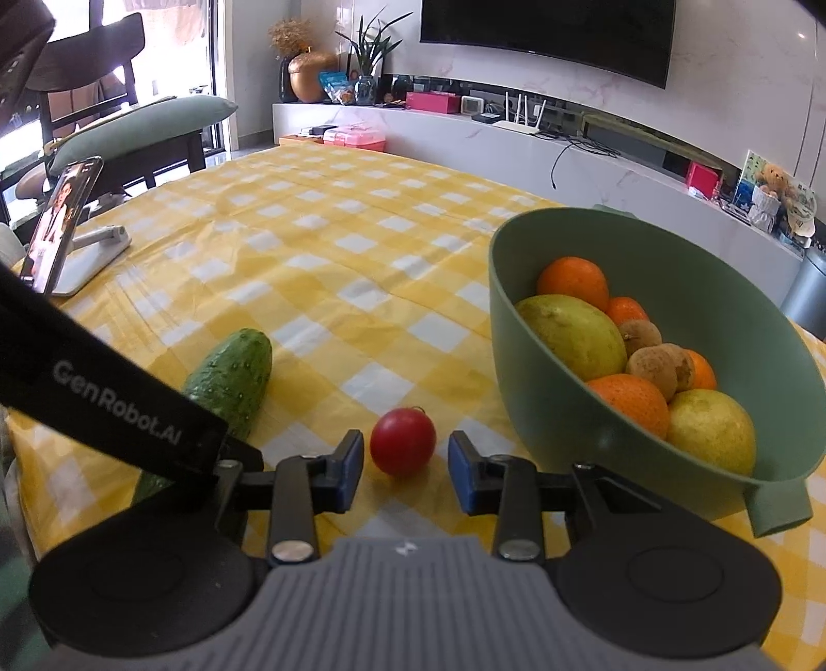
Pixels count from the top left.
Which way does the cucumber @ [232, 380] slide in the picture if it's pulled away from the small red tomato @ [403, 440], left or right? left
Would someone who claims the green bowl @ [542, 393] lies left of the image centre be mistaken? yes
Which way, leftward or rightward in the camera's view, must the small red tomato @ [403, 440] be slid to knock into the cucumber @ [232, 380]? leftward
